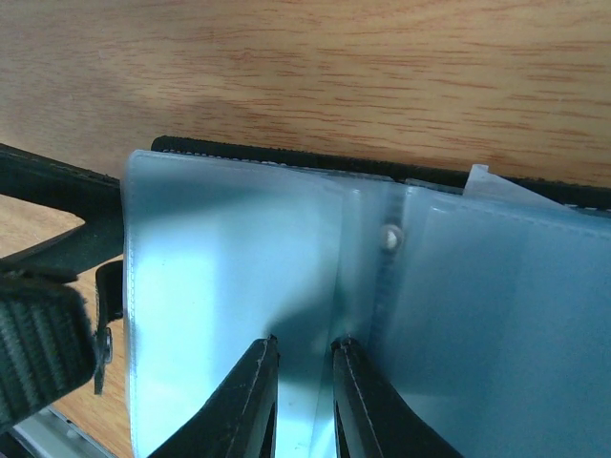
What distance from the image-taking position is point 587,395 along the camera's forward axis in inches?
2.51

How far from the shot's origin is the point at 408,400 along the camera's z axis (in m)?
0.08

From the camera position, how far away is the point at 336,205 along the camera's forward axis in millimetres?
78

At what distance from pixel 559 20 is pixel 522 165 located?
0.98 inches

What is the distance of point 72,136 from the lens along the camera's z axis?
14.1 cm

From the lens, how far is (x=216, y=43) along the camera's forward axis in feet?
0.33

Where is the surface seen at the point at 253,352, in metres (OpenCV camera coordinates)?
(-0.011, 0.028, 0.084)

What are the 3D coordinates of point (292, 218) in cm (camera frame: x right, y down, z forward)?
(-0.2, -0.2, 8.2)

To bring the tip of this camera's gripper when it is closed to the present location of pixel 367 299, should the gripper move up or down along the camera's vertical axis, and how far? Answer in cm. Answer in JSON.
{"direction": "up", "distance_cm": 1.8}

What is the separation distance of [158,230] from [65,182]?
27 millimetres

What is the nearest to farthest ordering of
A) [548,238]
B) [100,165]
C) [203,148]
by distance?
[548,238], [203,148], [100,165]

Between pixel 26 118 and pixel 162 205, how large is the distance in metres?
0.11

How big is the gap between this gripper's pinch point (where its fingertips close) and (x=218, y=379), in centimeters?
2.4

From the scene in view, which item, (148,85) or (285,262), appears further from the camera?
(148,85)

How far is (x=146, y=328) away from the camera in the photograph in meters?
0.10

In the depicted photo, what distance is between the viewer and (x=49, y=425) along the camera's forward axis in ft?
0.75

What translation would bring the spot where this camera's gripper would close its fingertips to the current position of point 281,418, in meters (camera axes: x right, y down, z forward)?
(-0.006, 0.016, 0.002)

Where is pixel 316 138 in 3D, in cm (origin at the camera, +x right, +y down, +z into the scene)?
(0.3, -2.1, 9.1)

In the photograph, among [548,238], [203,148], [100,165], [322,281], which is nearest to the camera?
[548,238]

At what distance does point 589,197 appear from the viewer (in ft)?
0.21

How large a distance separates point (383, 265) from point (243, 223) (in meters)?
0.03

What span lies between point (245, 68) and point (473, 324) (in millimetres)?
80

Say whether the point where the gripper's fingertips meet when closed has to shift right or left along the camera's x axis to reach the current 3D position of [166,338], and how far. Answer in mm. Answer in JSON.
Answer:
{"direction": "left", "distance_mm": 37}

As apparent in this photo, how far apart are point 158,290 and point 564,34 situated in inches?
3.97

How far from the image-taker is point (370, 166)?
85 mm

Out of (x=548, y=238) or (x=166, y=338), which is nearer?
(x=548, y=238)

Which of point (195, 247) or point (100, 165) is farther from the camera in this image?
point (100, 165)
